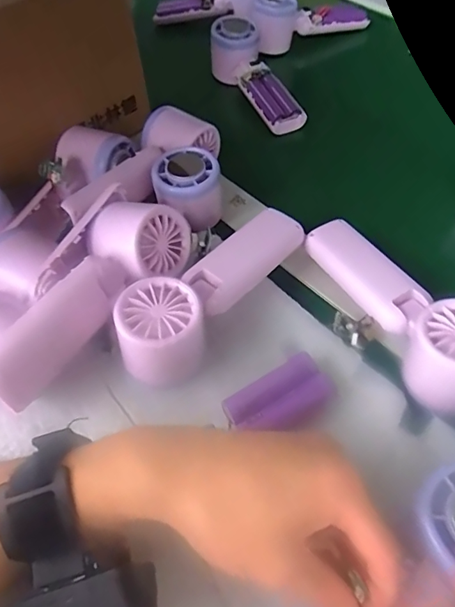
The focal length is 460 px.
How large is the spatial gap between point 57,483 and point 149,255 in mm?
156

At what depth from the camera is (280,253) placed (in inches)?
13.72

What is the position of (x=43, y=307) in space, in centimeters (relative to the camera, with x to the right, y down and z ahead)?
(-11.1, 0.2, 27.9)

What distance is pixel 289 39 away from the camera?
1.946ft

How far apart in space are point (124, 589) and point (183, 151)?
31.7 cm

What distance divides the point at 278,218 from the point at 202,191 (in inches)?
2.58

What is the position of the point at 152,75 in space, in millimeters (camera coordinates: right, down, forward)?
(-111, -337, 683)

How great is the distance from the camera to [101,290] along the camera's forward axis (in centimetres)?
30.3

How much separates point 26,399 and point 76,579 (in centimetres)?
10.9

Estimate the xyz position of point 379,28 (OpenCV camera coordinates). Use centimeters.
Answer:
(20.5, -37.2, 62.5)

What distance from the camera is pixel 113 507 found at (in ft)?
0.65

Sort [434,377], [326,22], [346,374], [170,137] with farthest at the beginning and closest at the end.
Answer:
[326,22] > [170,137] > [346,374] > [434,377]

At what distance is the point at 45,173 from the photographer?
38.8 centimetres

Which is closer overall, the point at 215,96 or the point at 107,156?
the point at 107,156

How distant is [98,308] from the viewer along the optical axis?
0.30 m

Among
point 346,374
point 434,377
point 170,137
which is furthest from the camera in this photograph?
point 170,137

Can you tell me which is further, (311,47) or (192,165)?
(311,47)

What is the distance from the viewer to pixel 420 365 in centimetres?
28.9

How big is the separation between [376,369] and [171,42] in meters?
0.57

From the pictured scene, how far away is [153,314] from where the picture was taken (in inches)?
11.16

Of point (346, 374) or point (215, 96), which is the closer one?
point (346, 374)

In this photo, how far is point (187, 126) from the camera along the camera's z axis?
0.41 m

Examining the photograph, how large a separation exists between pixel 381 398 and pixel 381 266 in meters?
0.10
